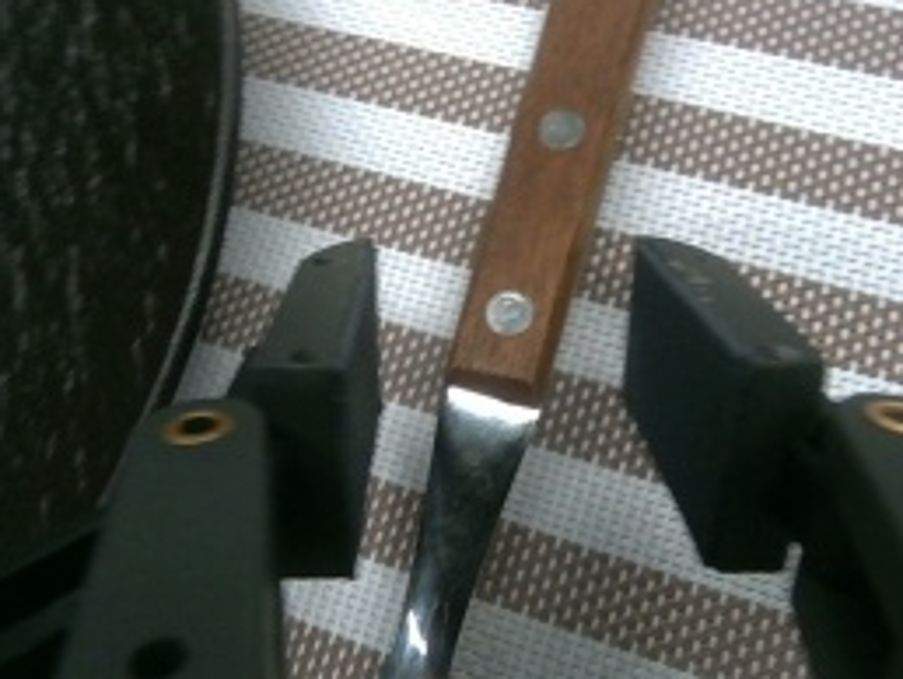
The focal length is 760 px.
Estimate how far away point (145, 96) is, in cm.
11.0
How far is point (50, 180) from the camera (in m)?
0.115
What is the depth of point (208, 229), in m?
0.098
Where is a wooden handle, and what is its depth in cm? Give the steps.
Position in the image: (540, 215)
Edges: (513, 126), (613, 156)
Apparent size = sqrt((613 - 513)^2 + (156 - 126)^2) = 104 px
Real size: about 1.4 cm
Distance = focal length * real size / apparent size = 760 * 1.4 / 104 = 10.2 cm
